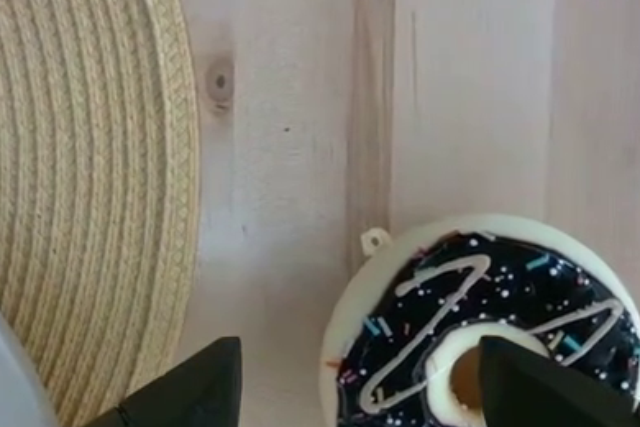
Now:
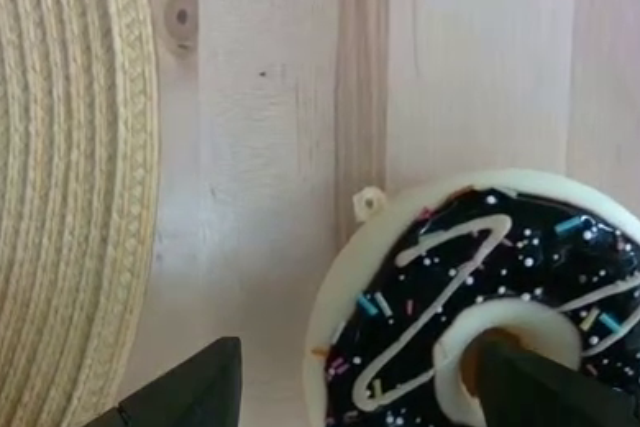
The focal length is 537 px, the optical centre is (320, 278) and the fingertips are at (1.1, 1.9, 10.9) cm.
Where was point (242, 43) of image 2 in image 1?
[269, 104]
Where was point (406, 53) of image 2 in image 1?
[408, 111]
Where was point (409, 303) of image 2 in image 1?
[406, 325]
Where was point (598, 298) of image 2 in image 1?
[562, 323]
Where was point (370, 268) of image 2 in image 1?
[374, 296]
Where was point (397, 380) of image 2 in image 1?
[396, 388]
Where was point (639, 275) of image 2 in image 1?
[596, 304]
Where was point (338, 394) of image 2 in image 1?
[348, 400]
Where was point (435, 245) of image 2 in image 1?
[428, 279]
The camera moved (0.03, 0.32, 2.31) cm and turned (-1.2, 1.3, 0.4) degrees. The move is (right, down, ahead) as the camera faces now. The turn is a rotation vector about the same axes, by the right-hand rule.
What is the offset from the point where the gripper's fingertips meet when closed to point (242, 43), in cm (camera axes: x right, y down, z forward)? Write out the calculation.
In image 1: (269, 104)
Lens distortion: small
Corrected for the turn = (269, 104) rotated by (1.2, -1.3, -0.4) degrees = (255, 91)
Parallax in y = 91 - 43 = 48 px
Pixels from centre = 91 - 278 = -187 px
Depth = (focal length * move down - pixels from centre * move ahead) / parallax = (537 * 0.32 - (-187) * 2.31) / 48 = (171.84 - (-431.97)) / 48 = 603.81 / 48 = 12.6 cm
Right of the camera = (x - centre x) * depth / focal length = (242 - 320) * 12.6 / 537 = -1.8 cm
Down from the camera = (y - centre y) * depth / focal length = (43 - 278) * 12.6 / 537 = -5.5 cm
Offset = (right, down, depth) - fingertips = (-1.8, -5.5, 12.6) - (1.1, 1.9, 10.9) = (-2.9, -7.4, 1.7) cm
Would the fingertips close on that exact spot? no
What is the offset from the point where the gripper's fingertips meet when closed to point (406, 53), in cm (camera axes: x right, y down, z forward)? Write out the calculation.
In image 1: (408, 111)
Lens distortion: small
Corrected for the turn = (408, 111) rotated by (1.2, -1.3, -0.4) degrees = (395, 99)
Parallax in y = 99 - 53 = 46 px
Pixels from centre = 99 - 278 = -179 px
Depth = (focal length * move down - pixels from centre * move ahead) / parallax = (537 * 0.32 - (-179) * 2.31) / 46 = (171.84 - (-413.49)) / 46 = 585.33 / 46 = 12.7 cm
Right of the camera = (x - centre x) * depth / focal length = (406 - 320) * 12.7 / 537 = 2.0 cm
Down from the camera = (y - centre y) * depth / focal length = (53 - 278) * 12.7 / 537 = -5.3 cm
Offset = (right, down, depth) - fingertips = (2.0, -5.3, 12.7) - (1.1, 1.9, 10.9) = (0.9, -7.2, 1.8) cm
Would the fingertips close on that exact spot? no
